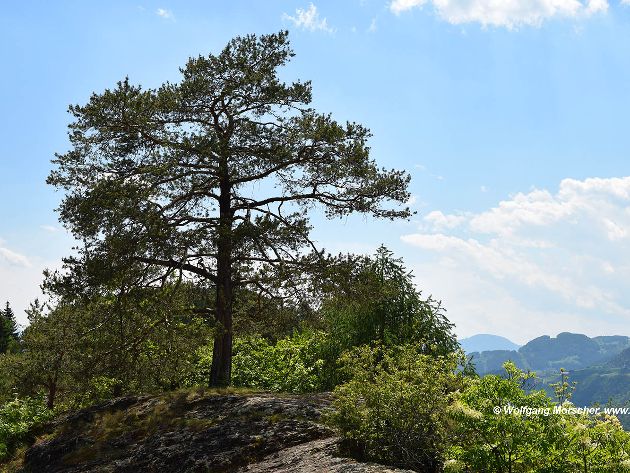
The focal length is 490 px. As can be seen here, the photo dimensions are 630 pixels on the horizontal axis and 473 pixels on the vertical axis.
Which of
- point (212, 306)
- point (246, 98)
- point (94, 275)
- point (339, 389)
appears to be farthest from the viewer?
point (212, 306)

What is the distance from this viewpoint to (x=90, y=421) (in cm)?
1315

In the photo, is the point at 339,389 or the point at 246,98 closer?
the point at 339,389

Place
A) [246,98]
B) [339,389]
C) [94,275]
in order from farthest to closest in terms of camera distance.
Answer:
1. [246,98]
2. [94,275]
3. [339,389]

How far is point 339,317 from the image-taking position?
17829 mm

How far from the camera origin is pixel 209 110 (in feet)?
49.8

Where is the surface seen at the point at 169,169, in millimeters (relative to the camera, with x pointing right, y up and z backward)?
(-3980, 1849, -13563)

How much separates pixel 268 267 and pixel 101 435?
5960mm

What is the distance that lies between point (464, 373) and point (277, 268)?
5.97 meters

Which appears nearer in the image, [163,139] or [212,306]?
[163,139]

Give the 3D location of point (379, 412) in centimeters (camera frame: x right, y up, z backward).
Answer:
(91, -247, -690)

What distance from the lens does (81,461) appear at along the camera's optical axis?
11.1m

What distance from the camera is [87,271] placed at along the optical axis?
12758mm

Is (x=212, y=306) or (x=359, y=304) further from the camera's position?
(x=212, y=306)

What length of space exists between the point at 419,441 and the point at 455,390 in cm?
132

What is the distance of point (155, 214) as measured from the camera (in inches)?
497

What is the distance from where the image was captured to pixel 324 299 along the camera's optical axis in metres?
14.4

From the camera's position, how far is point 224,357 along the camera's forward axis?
48.8ft

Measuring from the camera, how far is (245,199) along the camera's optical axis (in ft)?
49.8

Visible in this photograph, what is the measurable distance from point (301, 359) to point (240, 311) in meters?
4.12

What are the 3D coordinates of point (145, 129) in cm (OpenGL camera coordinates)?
(-488, 308, -1422)

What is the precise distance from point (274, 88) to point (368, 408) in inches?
414

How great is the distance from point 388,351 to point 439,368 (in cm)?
201
